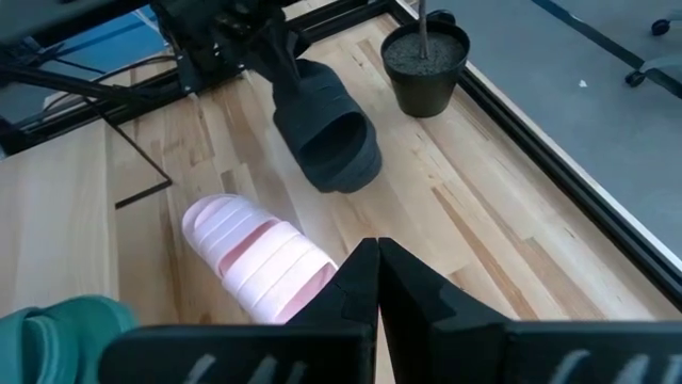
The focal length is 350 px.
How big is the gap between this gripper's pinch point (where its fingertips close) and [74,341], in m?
0.260

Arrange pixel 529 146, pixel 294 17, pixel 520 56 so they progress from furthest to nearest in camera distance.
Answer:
pixel 520 56, pixel 294 17, pixel 529 146

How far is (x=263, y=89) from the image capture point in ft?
2.157

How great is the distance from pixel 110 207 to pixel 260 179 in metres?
0.214

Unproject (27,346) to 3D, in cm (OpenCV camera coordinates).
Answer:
(-21.8, 10.3, 23.3)

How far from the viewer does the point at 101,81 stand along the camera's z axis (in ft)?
2.508

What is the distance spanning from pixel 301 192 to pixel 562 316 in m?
0.358

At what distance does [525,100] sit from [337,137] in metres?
1.659

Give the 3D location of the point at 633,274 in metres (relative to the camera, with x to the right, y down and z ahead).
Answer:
(0.315, 0.090, 0.380)

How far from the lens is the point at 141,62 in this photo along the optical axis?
2.537 feet

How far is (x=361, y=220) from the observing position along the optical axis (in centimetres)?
47.2

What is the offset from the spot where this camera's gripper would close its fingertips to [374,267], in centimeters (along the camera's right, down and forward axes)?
(-0.4, -0.1, -2.6)

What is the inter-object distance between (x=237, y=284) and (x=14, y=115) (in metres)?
0.705

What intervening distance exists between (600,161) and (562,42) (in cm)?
84.8

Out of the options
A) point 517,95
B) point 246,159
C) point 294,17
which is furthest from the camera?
point 517,95

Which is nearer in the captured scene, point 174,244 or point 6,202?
point 6,202

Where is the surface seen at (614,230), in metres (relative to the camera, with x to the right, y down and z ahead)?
(0.306, 0.043, 0.395)

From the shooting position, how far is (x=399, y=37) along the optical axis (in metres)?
0.525

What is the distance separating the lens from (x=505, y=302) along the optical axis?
0.387 m

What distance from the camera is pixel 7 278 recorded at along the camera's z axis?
1.073 feet

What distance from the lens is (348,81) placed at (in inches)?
24.78

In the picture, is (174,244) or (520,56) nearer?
(174,244)

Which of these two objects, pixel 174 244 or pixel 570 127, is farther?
pixel 570 127

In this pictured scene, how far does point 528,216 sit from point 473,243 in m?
0.080

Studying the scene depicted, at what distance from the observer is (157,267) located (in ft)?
1.584

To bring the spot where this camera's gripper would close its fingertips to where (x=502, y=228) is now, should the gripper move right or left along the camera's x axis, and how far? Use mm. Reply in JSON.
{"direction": "right", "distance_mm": 182}

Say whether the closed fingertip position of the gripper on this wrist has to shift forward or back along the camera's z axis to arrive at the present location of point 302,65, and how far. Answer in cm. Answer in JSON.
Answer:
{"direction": "forward", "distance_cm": 27.6}
